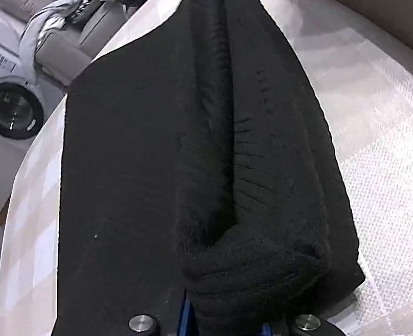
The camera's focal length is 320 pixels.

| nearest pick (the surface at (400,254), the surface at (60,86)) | The surface at (400,254) |
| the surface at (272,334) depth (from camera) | 72 millimeters |
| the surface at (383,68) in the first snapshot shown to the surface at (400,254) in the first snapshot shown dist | 112 millimeters |
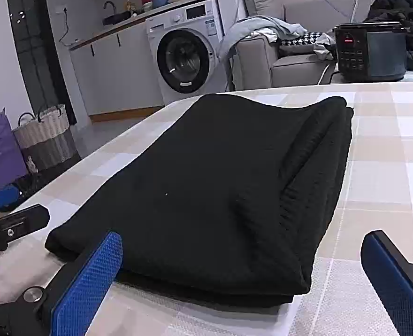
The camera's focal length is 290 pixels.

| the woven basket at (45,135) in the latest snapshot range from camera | 1452 millimeters |
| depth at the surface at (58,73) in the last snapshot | 2735 millimeters |
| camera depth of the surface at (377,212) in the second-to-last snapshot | 138 millimeters |
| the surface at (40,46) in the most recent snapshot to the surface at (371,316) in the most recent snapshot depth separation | 2358 millimeters |
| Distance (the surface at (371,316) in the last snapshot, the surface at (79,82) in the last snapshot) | 3357 millimeters |
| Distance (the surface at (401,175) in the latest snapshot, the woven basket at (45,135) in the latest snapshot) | 1658 millimeters |
